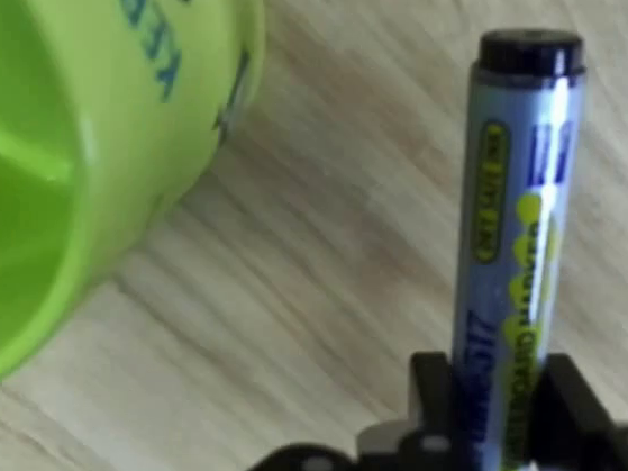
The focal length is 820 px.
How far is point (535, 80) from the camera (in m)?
0.13
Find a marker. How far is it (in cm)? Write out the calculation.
Location: (518, 231)
Opposite edges: (457, 270), (557, 276)
Size in pixels = sqrt((557 - 457)^2 + (276 - 270)^2) = 100 px
Actual size ≈ 1.8 cm
Distance from the camera = focal length * actual size / size in pixels = 820 * 1.8 / 100 = 14.8 cm
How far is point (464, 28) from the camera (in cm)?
17.4
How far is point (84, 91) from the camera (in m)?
0.09
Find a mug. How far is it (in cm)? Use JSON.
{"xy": [135, 118], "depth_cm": 10.5}
